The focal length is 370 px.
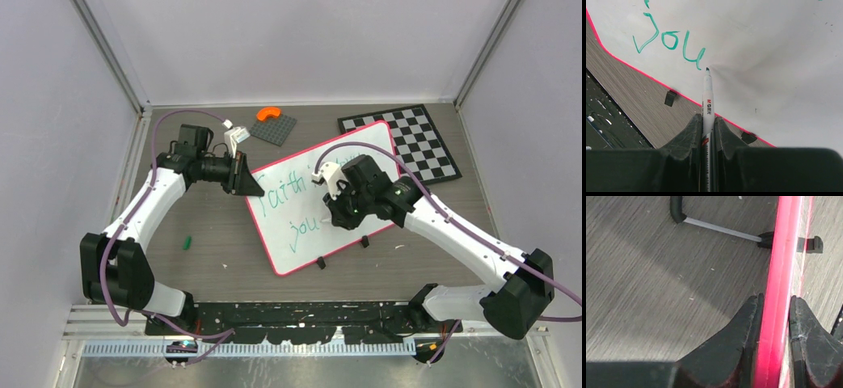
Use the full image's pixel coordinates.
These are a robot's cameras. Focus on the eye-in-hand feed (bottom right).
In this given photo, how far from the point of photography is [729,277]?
0.361 meters

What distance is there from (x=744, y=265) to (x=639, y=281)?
0.344ft

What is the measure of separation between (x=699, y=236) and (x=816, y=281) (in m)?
0.157

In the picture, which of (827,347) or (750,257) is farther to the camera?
(750,257)

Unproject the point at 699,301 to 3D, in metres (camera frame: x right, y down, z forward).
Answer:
(-0.013, 0.008, 0.346)

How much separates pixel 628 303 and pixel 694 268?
6.5cm

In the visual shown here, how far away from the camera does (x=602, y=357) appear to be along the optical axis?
0.307 m

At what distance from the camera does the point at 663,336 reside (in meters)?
0.330

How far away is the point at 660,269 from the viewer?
0.328m

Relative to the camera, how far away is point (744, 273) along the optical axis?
0.369 meters

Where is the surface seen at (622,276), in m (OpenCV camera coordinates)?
(-0.073, -0.014, 0.313)

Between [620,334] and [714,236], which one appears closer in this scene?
[620,334]

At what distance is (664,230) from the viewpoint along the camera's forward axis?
32.9 cm

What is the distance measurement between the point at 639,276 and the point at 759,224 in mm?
135

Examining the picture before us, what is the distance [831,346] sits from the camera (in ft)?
0.295

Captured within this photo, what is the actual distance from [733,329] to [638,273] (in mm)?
226

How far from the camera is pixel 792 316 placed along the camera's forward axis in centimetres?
11.5

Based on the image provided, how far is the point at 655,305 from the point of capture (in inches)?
12.85

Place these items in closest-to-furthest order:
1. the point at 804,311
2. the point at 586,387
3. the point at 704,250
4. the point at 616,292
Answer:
the point at 586,387 < the point at 804,311 < the point at 616,292 < the point at 704,250

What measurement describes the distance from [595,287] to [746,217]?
0.157 metres

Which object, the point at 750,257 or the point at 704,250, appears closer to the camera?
the point at 704,250

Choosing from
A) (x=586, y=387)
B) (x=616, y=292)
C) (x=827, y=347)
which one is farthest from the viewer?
(x=616, y=292)

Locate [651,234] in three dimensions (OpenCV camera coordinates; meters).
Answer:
(-0.052, -0.050, 0.324)
